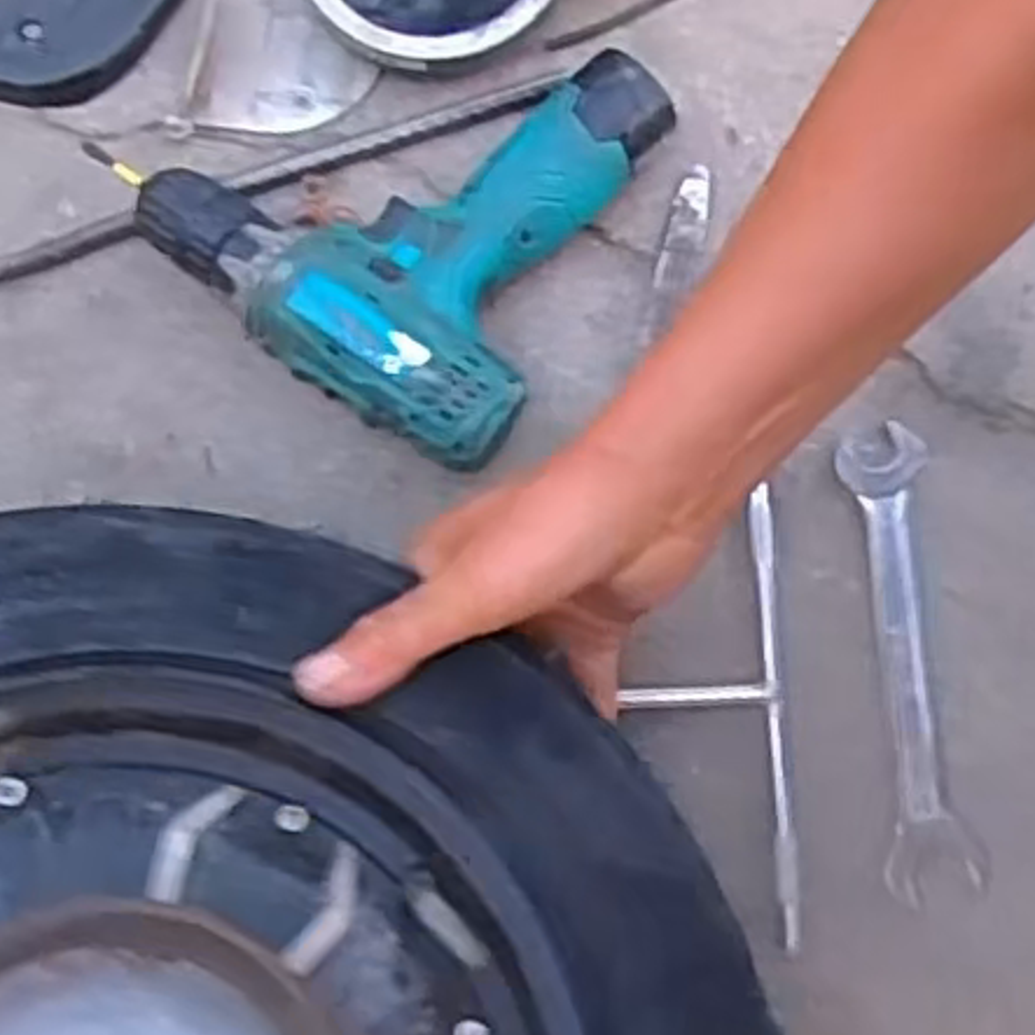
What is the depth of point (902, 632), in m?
0.558
